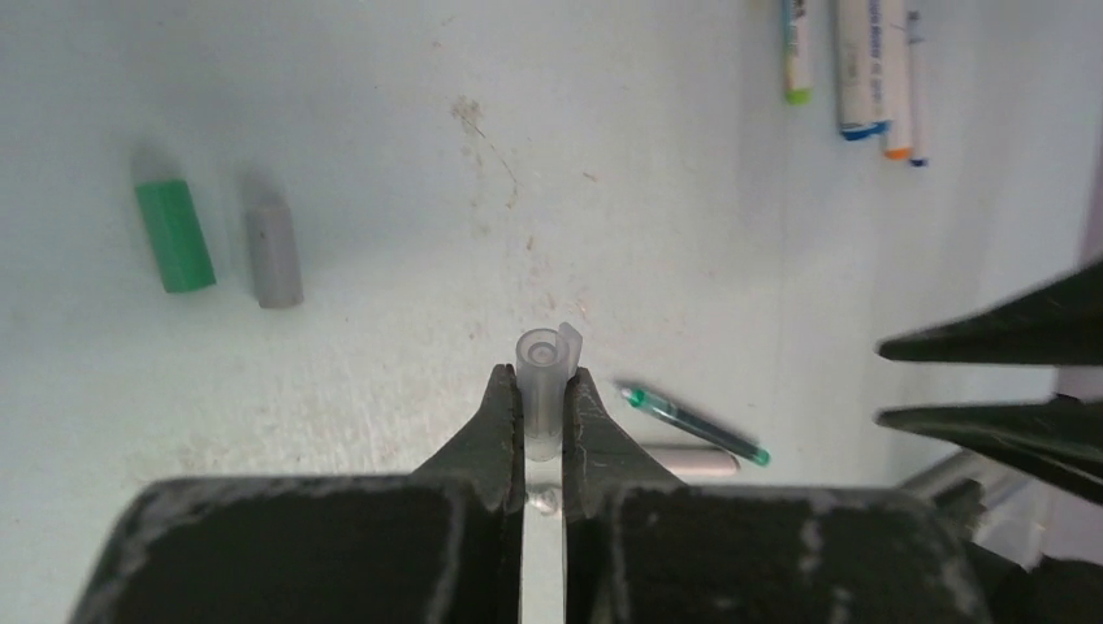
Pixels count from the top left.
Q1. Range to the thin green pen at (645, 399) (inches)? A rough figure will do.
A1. 10 inches

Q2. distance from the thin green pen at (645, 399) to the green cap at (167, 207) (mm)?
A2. 194 millimetres

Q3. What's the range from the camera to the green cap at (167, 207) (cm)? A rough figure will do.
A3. 15 centimetres

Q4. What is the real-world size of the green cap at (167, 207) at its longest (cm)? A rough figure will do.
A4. 3 centimetres

